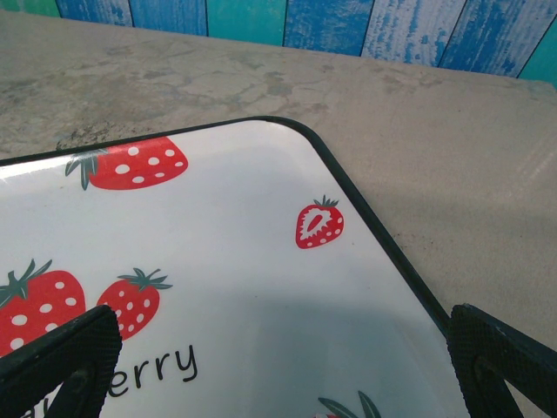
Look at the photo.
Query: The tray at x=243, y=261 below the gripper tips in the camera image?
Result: no
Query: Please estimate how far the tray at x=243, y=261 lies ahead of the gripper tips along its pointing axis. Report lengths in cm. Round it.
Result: 9 cm
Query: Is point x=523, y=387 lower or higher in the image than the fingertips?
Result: lower
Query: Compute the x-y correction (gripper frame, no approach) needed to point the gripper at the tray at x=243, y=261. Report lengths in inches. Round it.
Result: 1 in left and 2 in down
